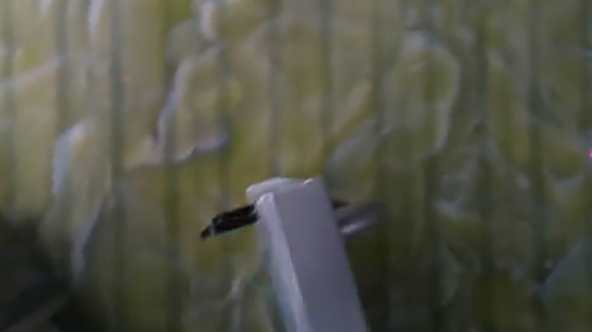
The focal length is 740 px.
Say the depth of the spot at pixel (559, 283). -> 0.574 metres
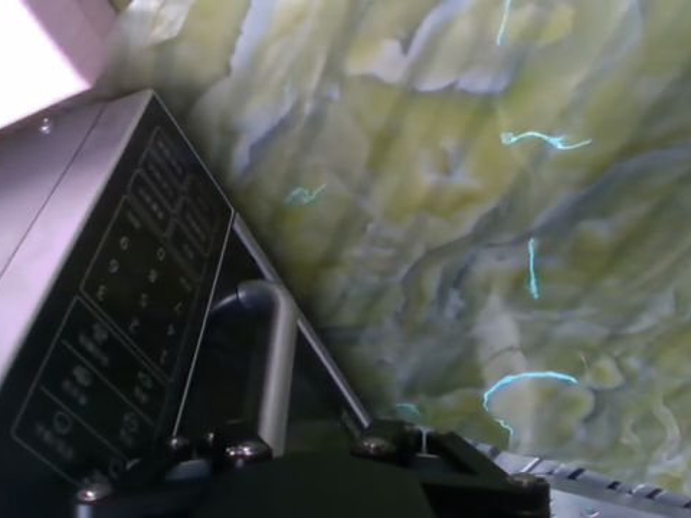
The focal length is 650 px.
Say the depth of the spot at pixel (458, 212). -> 0.377 metres
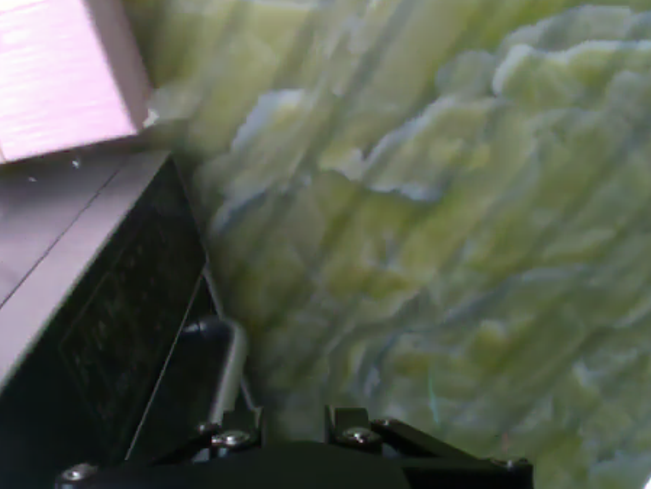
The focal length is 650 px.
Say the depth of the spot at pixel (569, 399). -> 0.486 metres
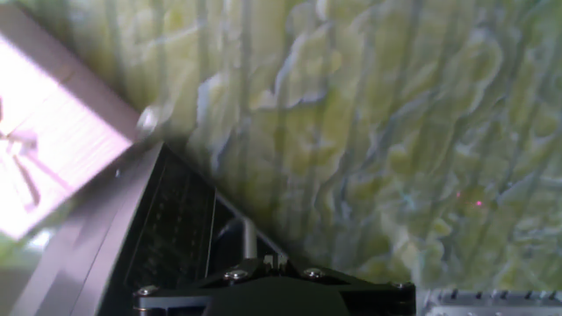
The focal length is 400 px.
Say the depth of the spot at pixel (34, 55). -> 0.310 metres
